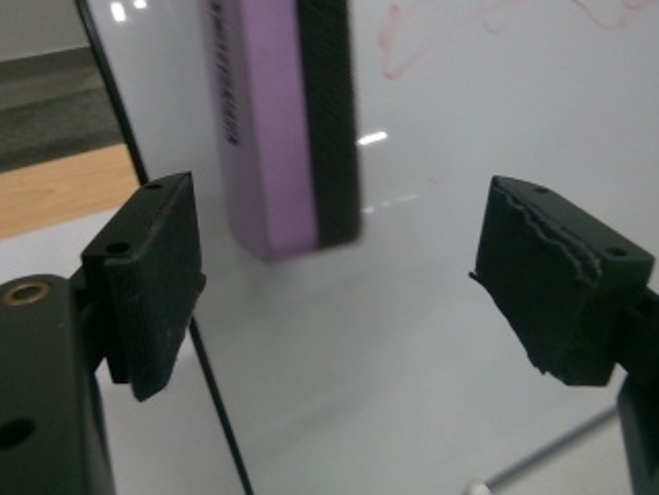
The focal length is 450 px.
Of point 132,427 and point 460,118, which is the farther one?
point 132,427

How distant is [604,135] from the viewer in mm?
226

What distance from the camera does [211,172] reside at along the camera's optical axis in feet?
0.496

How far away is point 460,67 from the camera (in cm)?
18.3

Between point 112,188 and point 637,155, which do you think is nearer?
point 637,155

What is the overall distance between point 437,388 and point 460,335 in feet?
0.092

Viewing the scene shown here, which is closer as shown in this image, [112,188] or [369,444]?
[369,444]

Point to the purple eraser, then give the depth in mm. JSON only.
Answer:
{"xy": [283, 124], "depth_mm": 109}

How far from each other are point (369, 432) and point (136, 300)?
6.22 inches

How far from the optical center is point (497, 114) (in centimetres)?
19.6

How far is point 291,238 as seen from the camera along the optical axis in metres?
0.120

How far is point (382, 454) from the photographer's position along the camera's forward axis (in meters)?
0.210

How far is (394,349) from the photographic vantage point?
7.87 inches

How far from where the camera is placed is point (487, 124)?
0.195m

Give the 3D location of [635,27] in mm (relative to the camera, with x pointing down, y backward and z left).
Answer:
(-105, -217, -146)

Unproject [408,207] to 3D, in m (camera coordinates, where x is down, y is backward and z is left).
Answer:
(-0.017, -0.187, -0.033)

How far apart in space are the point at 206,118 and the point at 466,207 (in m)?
0.117

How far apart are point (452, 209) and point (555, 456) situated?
19.2 cm
